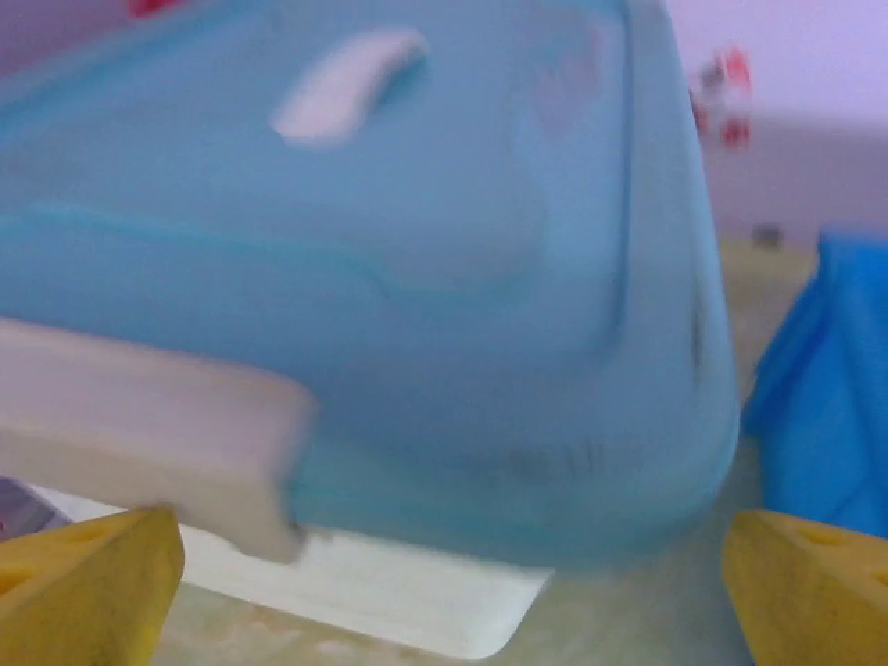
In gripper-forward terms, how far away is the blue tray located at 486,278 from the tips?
Roughly 3.9 cm.

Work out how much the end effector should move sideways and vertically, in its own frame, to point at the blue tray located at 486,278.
Right 0.7 cm / up 2.6 cm.

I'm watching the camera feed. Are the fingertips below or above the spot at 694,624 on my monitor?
Above.

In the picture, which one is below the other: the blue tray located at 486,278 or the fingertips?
The fingertips.

